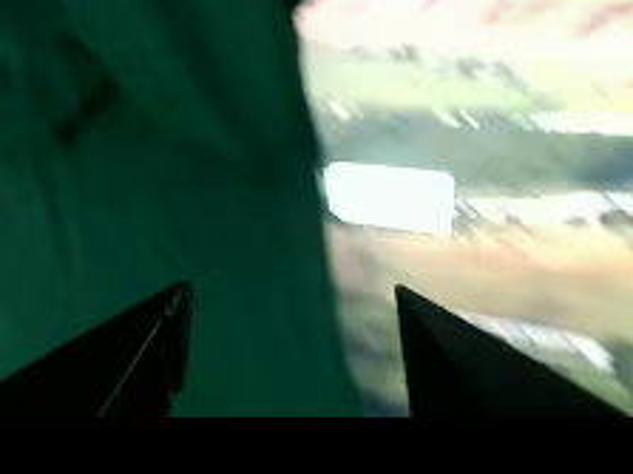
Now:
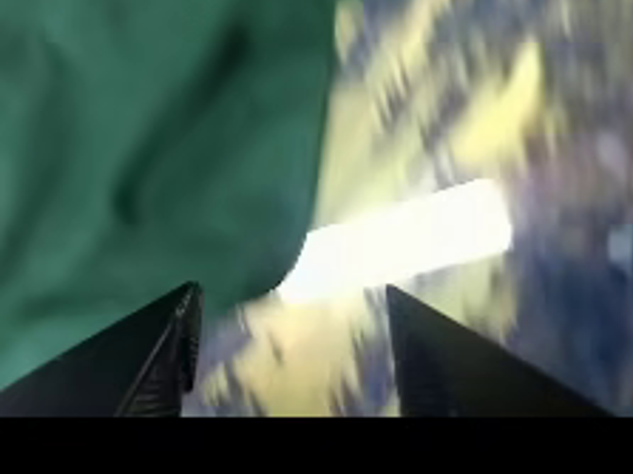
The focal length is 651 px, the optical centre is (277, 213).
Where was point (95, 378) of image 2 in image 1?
on the gripper
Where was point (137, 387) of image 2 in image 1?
on the gripper
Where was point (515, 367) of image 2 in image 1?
on the gripper
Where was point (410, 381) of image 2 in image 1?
on the gripper
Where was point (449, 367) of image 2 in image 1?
on the gripper
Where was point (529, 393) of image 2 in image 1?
on the gripper
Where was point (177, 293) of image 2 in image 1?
on the gripper
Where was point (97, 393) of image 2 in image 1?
on the gripper
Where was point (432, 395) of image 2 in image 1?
on the gripper
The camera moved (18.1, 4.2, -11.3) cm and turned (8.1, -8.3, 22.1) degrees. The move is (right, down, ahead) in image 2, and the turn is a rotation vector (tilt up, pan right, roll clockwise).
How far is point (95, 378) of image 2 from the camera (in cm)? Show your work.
Same point in image 1: it moves with the camera, so can't triangulate
Depth by eye ≈ 11.0 cm
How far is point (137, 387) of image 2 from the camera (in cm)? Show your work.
Same point in image 1: it moves with the camera, so can't triangulate
Depth by eye ≈ 11.9 cm
